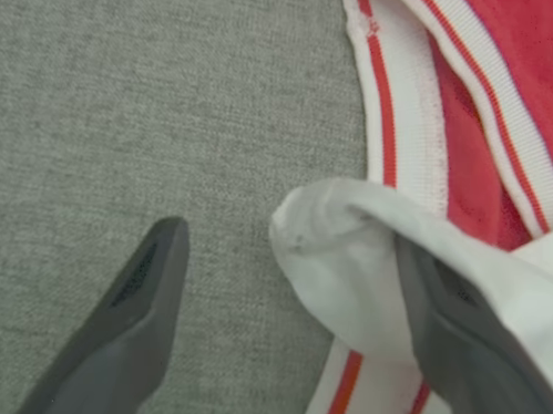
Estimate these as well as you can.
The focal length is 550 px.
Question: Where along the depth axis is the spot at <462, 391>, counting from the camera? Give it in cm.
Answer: ~7.7 cm

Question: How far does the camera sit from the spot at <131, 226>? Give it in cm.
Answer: ~12.5 cm

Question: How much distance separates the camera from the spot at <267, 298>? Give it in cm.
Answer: ~12.8 cm

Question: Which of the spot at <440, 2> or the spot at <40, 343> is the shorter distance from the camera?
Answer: The spot at <40, 343>

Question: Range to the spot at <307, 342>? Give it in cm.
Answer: ~12.7 cm

